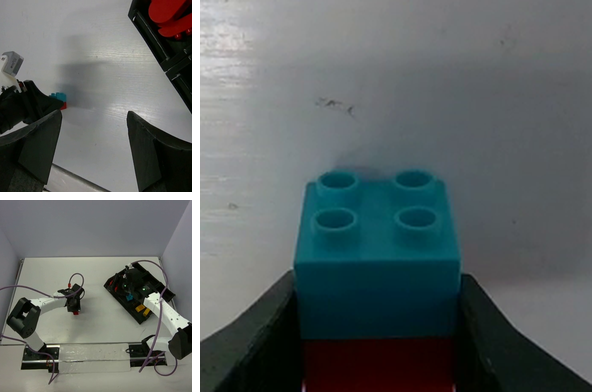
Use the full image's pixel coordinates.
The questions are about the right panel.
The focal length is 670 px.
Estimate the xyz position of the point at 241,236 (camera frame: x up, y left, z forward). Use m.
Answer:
(-0.009, 0.035, 0.154)

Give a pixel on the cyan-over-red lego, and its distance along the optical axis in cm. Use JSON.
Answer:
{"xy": [379, 254], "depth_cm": 12.4}

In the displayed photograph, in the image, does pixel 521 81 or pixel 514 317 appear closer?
pixel 521 81

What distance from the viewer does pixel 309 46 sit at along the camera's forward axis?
0.438 feet

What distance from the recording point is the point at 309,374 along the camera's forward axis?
5.31 inches

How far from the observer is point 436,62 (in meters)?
0.136

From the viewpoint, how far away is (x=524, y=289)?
0.540 feet

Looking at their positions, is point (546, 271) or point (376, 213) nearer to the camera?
point (376, 213)

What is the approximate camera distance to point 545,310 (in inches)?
6.62

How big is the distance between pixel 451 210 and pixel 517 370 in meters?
0.065

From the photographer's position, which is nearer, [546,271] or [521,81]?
[521,81]

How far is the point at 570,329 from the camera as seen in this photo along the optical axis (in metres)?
0.172

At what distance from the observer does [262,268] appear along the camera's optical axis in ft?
0.520

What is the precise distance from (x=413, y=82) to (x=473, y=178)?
0.086 ft

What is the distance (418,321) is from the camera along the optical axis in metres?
0.131

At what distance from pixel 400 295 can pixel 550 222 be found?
4.7 centimetres

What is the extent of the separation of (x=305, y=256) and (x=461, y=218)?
1.73 inches

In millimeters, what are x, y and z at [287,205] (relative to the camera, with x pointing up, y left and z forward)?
(-2, 24, 151)
